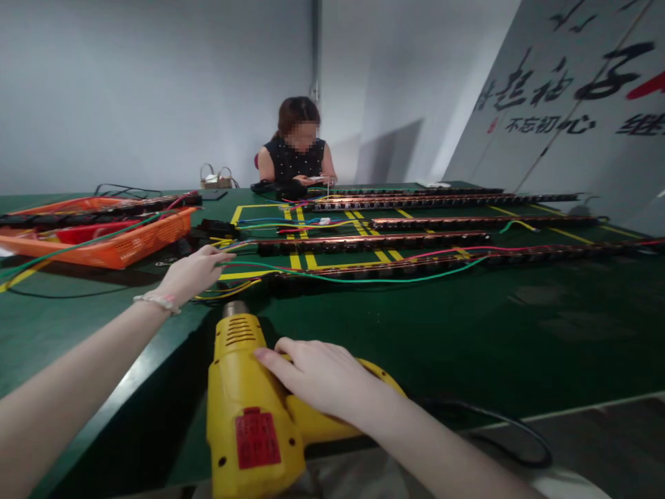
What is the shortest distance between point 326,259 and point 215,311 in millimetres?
269

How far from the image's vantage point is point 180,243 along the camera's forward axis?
499 millimetres

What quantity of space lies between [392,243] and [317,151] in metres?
0.939

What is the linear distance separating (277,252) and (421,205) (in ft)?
2.060

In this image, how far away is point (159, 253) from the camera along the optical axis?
0.501 metres

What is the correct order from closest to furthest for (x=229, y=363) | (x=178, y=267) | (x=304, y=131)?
(x=229, y=363) < (x=178, y=267) < (x=304, y=131)

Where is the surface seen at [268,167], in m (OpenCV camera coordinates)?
(-0.347, -0.586, 1.171)

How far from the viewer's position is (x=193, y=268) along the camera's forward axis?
1.020ft

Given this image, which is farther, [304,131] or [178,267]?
[304,131]

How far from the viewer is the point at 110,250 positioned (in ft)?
1.358

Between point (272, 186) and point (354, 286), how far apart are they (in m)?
0.699

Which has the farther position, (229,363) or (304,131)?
(304,131)

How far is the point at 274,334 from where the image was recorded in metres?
0.329

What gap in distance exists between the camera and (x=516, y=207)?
0.934m

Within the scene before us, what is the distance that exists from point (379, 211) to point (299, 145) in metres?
0.587

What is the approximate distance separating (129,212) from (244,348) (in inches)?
23.47

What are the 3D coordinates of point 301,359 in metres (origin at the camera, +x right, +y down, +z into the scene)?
(-0.031, 0.148, 0.222)

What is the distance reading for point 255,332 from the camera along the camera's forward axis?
0.269 m

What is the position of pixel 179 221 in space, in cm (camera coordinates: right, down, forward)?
(-40.1, -9.6, 55.8)

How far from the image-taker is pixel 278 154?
1177mm

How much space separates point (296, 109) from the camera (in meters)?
0.915

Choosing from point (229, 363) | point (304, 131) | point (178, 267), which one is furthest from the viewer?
point (304, 131)
